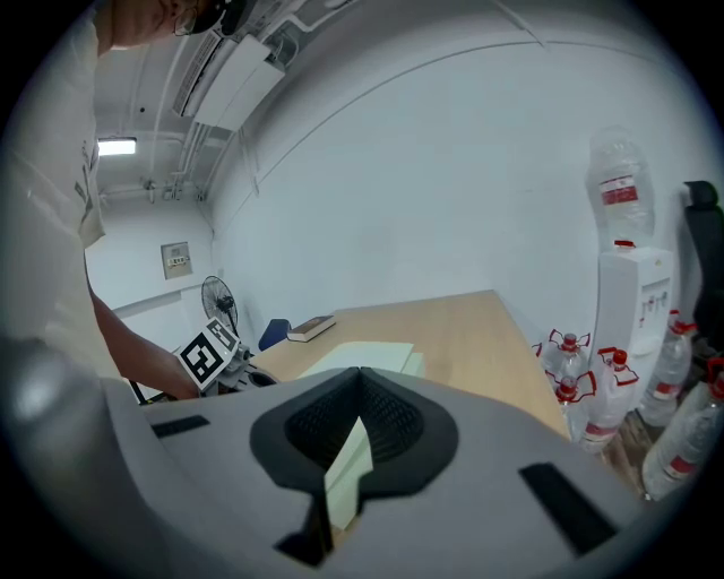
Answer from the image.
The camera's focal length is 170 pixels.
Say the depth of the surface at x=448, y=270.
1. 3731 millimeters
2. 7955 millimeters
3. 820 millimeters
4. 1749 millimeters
3
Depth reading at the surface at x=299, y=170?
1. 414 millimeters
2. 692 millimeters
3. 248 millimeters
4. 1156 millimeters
4
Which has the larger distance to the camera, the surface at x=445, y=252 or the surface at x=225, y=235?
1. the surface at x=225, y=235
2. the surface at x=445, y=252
1
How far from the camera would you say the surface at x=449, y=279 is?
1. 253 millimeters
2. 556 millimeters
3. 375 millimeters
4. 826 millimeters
4
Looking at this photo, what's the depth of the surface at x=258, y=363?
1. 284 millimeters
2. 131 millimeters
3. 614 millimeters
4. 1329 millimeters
3
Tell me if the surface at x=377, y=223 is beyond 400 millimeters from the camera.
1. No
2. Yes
2
